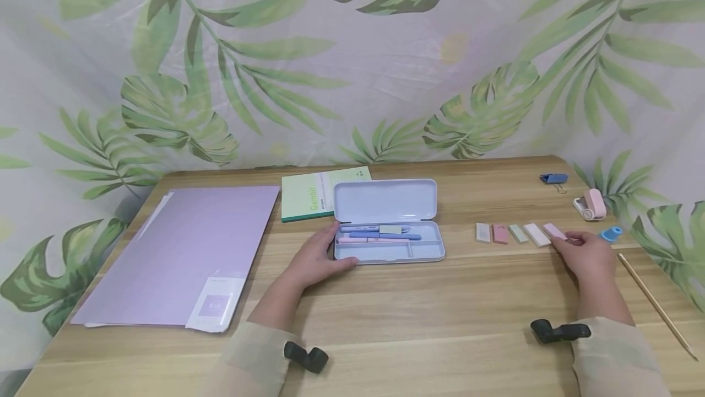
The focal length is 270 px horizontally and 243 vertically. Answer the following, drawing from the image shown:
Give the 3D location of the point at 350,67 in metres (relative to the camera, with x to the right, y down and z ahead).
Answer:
(-0.026, -0.254, 0.464)

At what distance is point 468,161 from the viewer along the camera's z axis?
27.36 inches

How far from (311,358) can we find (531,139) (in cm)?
68.2

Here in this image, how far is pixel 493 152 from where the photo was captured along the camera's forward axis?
0.673m

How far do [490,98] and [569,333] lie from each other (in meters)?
0.461

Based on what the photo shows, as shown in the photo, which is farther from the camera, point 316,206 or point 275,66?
point 316,206

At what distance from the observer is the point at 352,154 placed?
0.649 m

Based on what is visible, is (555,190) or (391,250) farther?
(555,190)

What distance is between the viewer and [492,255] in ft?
1.630

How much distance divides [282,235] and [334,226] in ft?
0.363

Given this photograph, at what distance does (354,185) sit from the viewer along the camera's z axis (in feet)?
1.731

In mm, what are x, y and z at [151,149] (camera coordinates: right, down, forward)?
(-472, -121, 591)

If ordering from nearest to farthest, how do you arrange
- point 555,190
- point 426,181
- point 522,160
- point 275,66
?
point 275,66 < point 426,181 < point 555,190 < point 522,160

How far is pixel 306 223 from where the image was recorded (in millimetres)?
549

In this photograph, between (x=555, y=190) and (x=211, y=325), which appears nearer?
(x=211, y=325)

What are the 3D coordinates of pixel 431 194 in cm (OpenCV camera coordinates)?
(13.1, -0.9, 52.9)

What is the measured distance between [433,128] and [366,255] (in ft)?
1.118

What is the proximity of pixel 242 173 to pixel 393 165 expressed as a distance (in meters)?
0.373

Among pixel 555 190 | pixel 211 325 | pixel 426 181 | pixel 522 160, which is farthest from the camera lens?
pixel 522 160

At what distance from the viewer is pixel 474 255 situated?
49.8 centimetres

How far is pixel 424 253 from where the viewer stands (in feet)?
1.618

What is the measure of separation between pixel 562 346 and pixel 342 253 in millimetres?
366

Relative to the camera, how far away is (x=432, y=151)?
65.5 cm
